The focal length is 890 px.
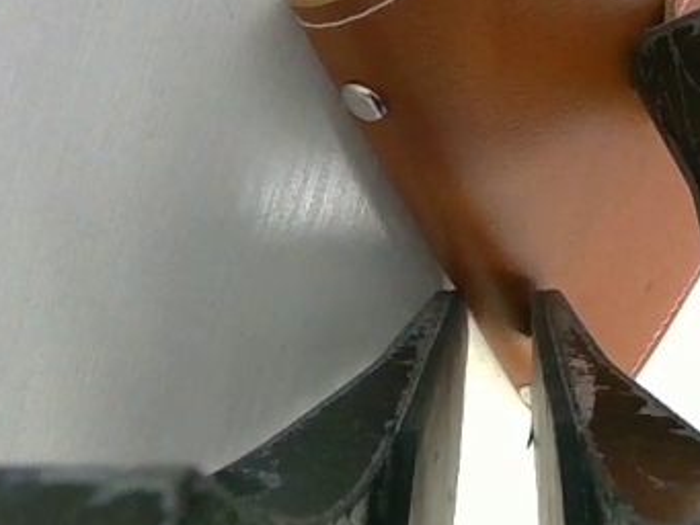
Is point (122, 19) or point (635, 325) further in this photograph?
point (635, 325)

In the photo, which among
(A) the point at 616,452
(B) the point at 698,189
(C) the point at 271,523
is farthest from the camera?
(B) the point at 698,189

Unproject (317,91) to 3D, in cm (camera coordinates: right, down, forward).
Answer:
(-0.4, -2.4, 12.3)

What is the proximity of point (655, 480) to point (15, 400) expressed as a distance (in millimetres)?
72

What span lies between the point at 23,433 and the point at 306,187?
0.05 meters

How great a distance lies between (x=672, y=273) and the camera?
0.583ft

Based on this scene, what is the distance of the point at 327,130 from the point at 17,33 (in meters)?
0.04

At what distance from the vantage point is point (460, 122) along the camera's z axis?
124mm

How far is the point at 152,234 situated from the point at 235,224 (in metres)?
0.01

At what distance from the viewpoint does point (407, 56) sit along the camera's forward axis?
114 mm

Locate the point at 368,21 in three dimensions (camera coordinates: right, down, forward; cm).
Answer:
(0.3, -3.0, 11.1)

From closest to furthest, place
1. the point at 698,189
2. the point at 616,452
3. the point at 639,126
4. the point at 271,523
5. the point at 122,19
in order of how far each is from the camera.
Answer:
the point at 271,523 < the point at 616,452 < the point at 122,19 < the point at 698,189 < the point at 639,126

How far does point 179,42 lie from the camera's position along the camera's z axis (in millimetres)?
108

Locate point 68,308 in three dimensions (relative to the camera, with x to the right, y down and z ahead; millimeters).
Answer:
(-32, 5, 109)

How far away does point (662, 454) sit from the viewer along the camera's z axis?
7.9 centimetres

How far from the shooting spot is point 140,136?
0.11m

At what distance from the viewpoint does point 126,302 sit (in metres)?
0.11

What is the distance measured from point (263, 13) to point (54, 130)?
3.0cm

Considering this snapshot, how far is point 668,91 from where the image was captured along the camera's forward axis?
0.14 meters

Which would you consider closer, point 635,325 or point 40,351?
point 40,351

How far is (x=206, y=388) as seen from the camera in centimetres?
12.6

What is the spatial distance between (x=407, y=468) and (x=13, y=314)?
50 mm

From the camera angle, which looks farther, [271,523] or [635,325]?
[635,325]
